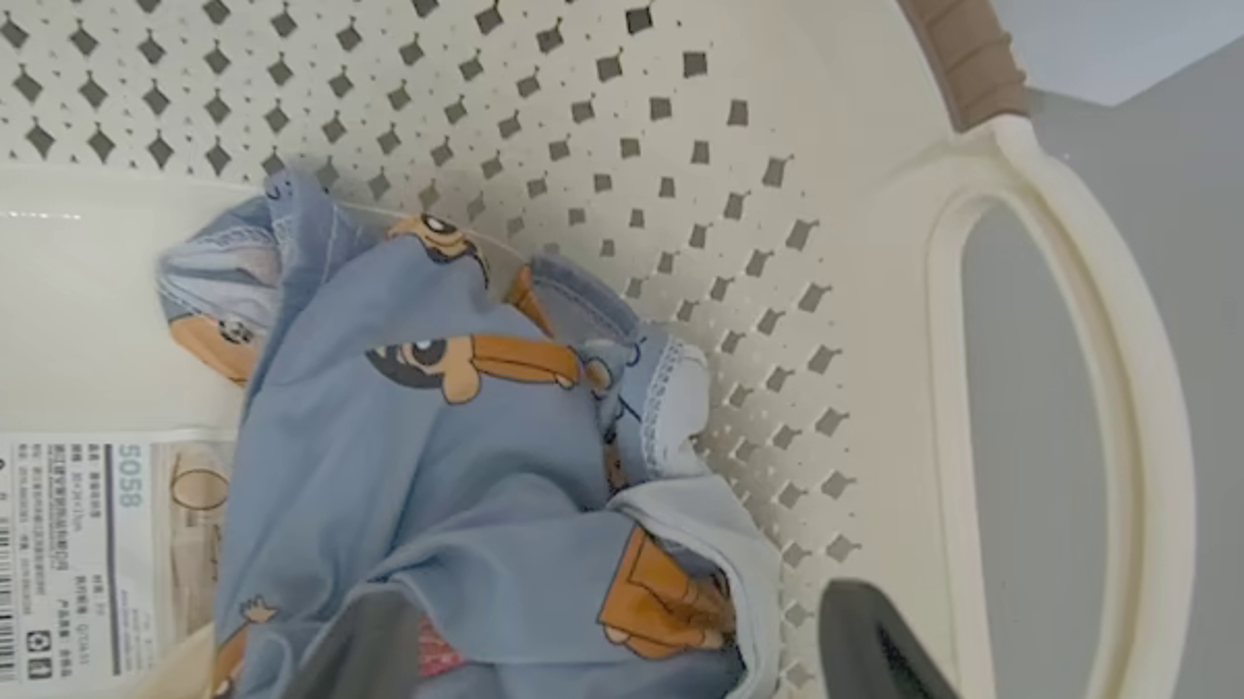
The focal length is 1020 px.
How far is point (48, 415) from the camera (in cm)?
22.1
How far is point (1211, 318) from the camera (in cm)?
37.3
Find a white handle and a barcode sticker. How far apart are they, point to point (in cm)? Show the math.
White handle: pixel (1126, 442), depth ≈ 13.8 cm
Barcode sticker: pixel (46, 552), depth ≈ 21.6 cm
Difference in the image plane ≈ 19.6 cm
Depth difference = 21.6 - 13.8 = 7.8 cm
Total distance = √(difference in the image plane² + depth difference²) = √(19.6² + 7.8²) = 21.1 cm
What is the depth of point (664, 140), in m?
0.195
